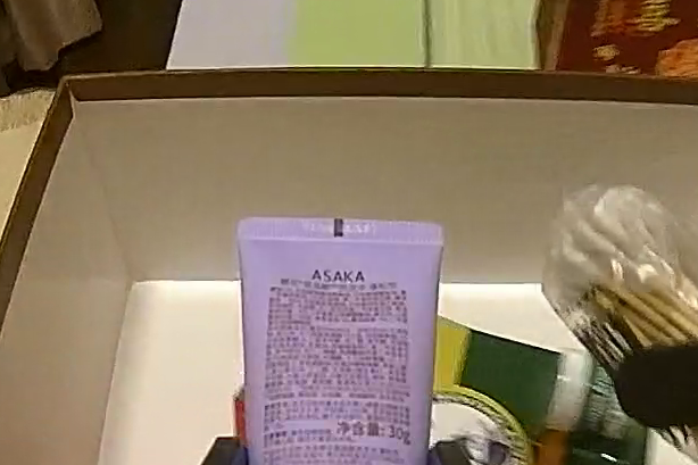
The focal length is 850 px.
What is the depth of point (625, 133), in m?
0.295
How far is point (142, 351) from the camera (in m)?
0.349
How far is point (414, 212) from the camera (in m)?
0.331
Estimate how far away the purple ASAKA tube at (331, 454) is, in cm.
14.2
